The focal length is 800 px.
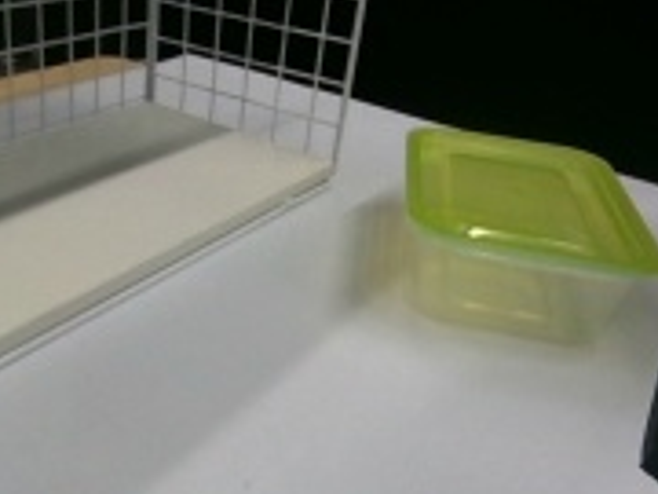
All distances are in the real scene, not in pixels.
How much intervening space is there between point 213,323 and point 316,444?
0.08m

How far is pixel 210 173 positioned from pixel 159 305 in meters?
0.13

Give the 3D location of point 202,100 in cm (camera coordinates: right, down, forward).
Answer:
(-10.1, -11.6, 62.6)

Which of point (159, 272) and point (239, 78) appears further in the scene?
point (239, 78)

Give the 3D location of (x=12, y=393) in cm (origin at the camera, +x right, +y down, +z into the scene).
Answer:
(-12.0, 5.5, 28.4)

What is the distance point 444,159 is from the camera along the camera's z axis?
0.45 meters

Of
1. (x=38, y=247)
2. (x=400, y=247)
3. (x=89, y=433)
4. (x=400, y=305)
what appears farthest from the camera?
(x=400, y=247)

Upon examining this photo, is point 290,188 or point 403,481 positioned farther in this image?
point 290,188

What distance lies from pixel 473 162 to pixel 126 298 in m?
0.21

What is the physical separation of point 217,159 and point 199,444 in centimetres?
24.7

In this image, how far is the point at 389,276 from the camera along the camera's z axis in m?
0.42

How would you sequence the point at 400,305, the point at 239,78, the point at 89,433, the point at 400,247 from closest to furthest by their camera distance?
the point at 89,433 → the point at 400,305 → the point at 400,247 → the point at 239,78

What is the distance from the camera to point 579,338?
396 millimetres

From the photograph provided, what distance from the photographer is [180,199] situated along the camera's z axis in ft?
1.42

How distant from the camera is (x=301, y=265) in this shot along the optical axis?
1.364ft

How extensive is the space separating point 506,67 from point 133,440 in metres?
0.61

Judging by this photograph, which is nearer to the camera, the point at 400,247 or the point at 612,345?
the point at 612,345

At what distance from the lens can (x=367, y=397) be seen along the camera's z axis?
0.33 m

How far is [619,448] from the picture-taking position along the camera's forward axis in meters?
0.33

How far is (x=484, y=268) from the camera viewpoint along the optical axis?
1.249 ft

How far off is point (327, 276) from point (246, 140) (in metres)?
0.16

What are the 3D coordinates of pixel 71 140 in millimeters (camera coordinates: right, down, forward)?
(-162, -67, 484)

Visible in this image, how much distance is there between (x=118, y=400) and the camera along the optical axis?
11.51 inches
